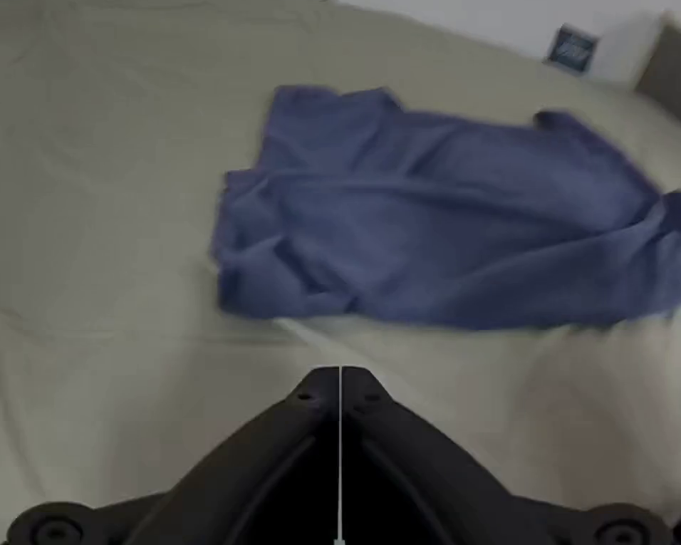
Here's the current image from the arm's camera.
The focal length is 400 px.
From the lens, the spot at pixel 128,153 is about 31cm away.
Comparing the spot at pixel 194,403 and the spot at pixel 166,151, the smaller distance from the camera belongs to the spot at pixel 194,403.
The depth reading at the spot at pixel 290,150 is 35cm.
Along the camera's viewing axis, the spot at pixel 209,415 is 21cm out.
